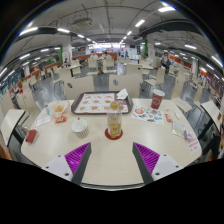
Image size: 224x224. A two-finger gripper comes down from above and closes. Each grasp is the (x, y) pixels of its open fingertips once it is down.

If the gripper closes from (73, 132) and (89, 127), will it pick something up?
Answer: Yes

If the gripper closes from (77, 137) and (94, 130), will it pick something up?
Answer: No

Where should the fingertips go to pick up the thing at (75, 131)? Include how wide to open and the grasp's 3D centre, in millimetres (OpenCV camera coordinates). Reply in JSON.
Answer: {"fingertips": [[73, 133], [89, 126]], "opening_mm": 90, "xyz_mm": [-156, 93, 411]}

